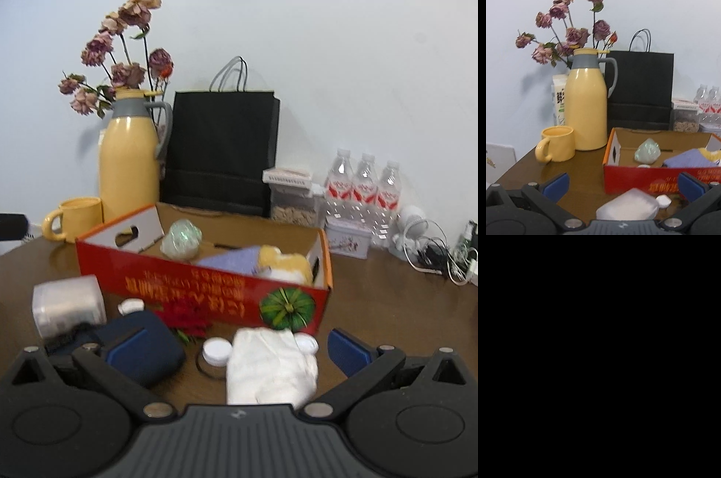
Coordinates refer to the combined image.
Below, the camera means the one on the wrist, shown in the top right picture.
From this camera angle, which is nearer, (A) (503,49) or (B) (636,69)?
(B) (636,69)

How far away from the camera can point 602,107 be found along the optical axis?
53.2 centimetres

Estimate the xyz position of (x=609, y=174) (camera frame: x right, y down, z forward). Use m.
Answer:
(0.010, 0.105, 0.304)

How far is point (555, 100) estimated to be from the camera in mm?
602

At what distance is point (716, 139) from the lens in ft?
1.453

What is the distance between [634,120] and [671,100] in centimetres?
15.8

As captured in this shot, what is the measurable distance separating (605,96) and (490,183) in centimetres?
118.0

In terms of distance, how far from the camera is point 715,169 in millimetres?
272

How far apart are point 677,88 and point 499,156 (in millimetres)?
1108

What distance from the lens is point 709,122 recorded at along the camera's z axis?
2.104ft

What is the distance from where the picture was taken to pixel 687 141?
1.625 feet

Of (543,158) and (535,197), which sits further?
(543,158)

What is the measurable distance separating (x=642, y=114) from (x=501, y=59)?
0.820 m

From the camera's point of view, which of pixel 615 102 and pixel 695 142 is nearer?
pixel 695 142

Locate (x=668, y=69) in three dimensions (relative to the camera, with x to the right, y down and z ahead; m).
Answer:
(0.229, -0.177, 0.570)

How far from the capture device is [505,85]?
835 millimetres

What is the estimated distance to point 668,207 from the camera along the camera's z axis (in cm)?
26.6
